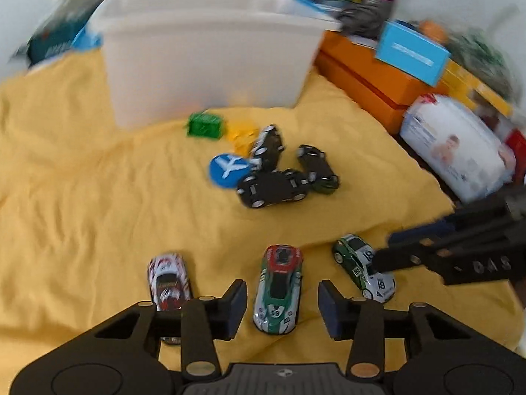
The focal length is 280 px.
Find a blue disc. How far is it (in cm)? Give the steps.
Pixel: (228, 169)
Opposite edges: (208, 169), (251, 173)
Size in pixels = √((251 − 208)² + (173 − 169)²) = 43 px
True size ≈ 3.9 cm
Depth = focal length × true size / size in pixels = 280 × 3.9 / 43 = 25.4 cm
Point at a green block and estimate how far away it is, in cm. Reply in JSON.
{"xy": [204, 126], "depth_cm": 26.9}
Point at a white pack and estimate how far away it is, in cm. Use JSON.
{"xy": [458, 149], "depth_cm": 30.4}
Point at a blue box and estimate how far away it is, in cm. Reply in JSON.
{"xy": [412, 50], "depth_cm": 29.3}
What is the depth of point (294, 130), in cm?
30.9
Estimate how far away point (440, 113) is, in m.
0.312
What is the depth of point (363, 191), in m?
0.271
